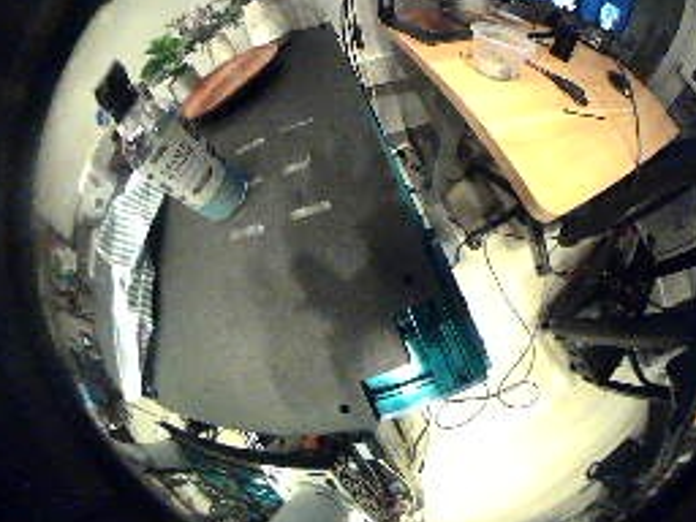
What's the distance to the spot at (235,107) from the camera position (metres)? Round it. It's 0.32 metres away.
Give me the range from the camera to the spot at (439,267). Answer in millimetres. I'd estimate 181 millimetres.
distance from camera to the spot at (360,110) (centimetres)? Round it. Roughly 23 centimetres from the viewpoint.
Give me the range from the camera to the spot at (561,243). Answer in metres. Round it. Close to 0.40 metres.
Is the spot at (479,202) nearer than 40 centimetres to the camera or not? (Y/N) N
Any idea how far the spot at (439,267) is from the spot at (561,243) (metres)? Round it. Roughly 0.58 metres in a straight line.
